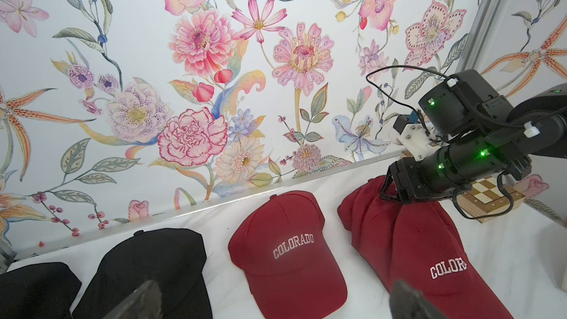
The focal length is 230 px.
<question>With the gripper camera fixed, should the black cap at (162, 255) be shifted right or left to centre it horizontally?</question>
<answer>Right</answer>
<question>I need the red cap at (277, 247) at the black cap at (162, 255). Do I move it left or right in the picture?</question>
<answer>Left</answer>
